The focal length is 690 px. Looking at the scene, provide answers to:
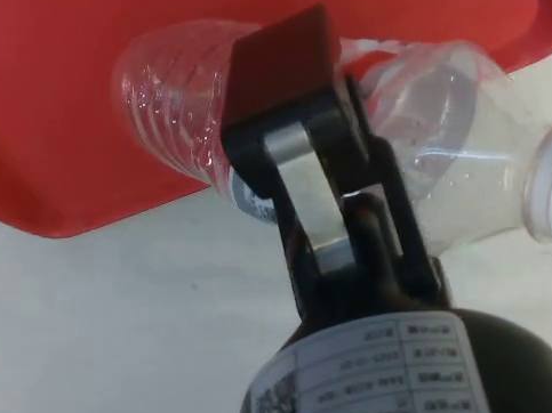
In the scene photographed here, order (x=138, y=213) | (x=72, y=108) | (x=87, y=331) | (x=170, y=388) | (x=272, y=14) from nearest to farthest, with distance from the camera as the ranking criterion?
(x=272, y=14) < (x=72, y=108) < (x=138, y=213) < (x=87, y=331) < (x=170, y=388)

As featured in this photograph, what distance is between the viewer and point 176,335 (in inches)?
22.12

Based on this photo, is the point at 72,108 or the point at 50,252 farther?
the point at 50,252

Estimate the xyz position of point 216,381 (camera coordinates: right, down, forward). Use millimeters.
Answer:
(-52, 155, 608)

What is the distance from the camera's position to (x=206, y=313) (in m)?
0.543

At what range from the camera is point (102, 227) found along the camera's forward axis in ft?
1.561

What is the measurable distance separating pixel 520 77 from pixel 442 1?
69 millimetres

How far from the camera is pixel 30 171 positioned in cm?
43.6

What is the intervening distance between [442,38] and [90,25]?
19.0 centimetres

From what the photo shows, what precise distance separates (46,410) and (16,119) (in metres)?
0.329

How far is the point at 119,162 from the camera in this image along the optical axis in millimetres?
436

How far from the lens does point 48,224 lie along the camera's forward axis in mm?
449

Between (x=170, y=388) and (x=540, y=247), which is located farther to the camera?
(x=170, y=388)

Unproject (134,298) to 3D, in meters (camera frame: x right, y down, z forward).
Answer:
(-0.108, 0.070, 0.528)

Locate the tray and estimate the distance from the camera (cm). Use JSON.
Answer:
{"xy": [64, 72], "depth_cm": 39.2}

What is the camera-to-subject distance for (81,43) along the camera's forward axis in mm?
380

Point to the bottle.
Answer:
(431,179)

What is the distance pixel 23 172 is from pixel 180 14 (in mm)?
150

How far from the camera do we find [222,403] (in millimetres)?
633
